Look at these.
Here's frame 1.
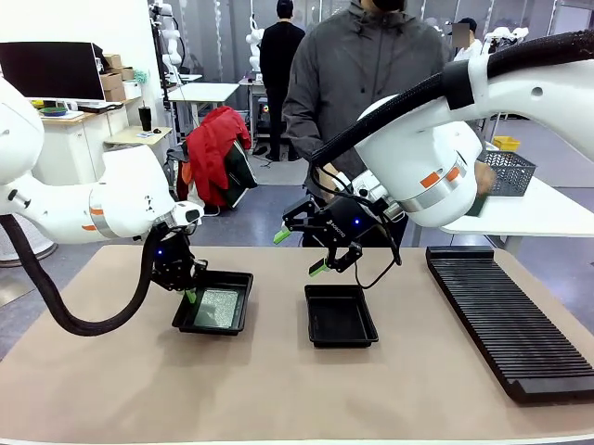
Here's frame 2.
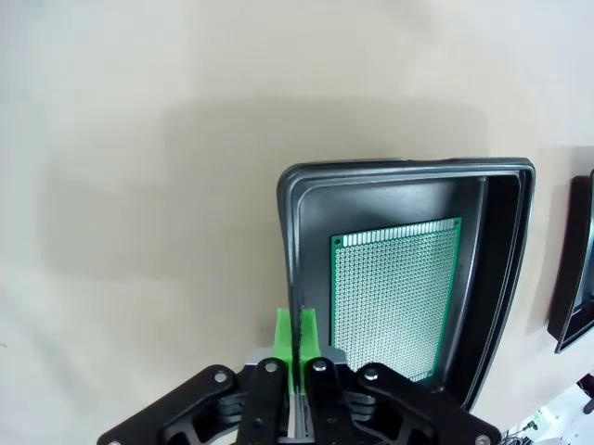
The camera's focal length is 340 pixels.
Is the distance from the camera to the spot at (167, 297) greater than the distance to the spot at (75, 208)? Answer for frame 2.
yes
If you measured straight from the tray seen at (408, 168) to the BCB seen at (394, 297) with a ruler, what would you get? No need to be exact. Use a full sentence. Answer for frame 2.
The distance from the tray seen at (408, 168) to the BCB seen at (394, 297) is 81 mm.
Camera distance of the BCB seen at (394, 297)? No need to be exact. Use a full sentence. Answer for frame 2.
The distance between the lens and the BCB seen at (394, 297) is 168 mm.
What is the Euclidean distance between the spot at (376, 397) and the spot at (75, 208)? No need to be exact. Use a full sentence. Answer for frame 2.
Measured in 3D, the distance from the spot at (376, 397) to the spot at (75, 208) is 169 mm.
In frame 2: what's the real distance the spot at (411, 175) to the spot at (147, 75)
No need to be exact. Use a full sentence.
The distance separating the spot at (411, 175) and the spot at (147, 75) is roughly 133 mm.
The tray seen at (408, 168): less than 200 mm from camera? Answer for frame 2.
yes
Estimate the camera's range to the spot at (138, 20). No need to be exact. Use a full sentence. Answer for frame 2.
The spot at (138, 20) sits 134 mm from the camera.
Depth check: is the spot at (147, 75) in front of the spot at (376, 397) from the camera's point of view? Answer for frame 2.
no
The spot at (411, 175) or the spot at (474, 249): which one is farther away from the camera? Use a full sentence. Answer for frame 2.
As for the spot at (411, 175) and the spot at (474, 249), the farther away is the spot at (474, 249).
